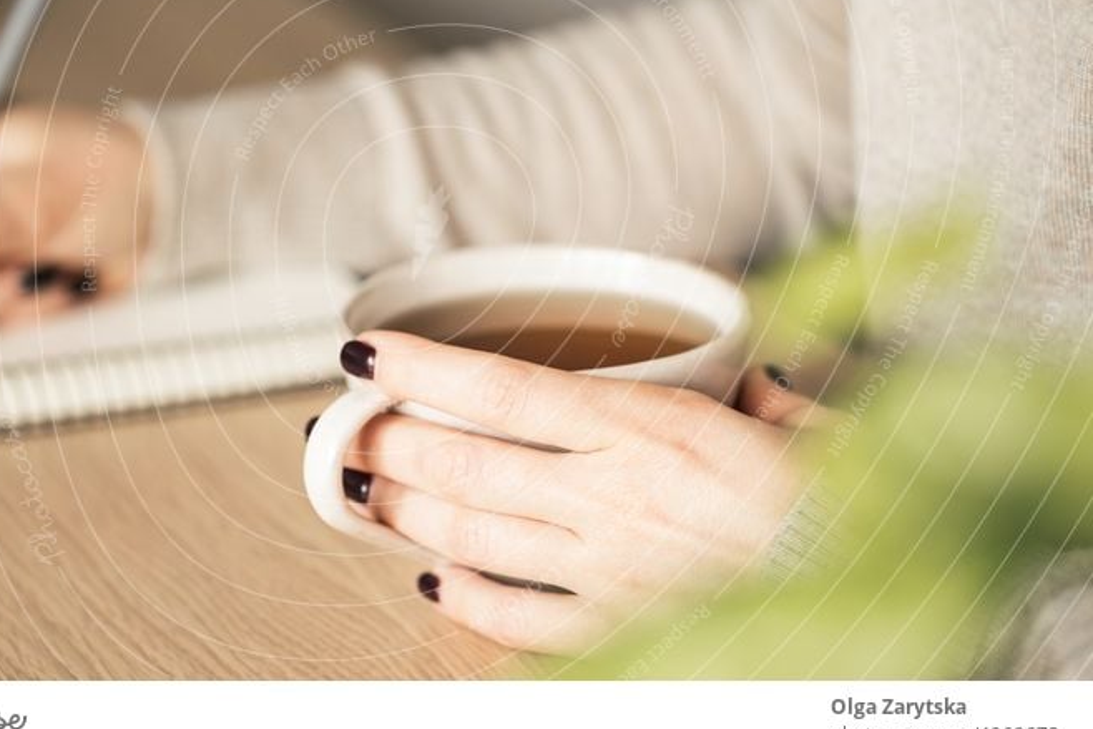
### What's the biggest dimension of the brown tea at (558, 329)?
close to 3.2 in

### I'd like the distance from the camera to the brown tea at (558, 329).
Estimated at 19.1 in.

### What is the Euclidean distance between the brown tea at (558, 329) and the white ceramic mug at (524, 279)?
Approximately 0.6 in.

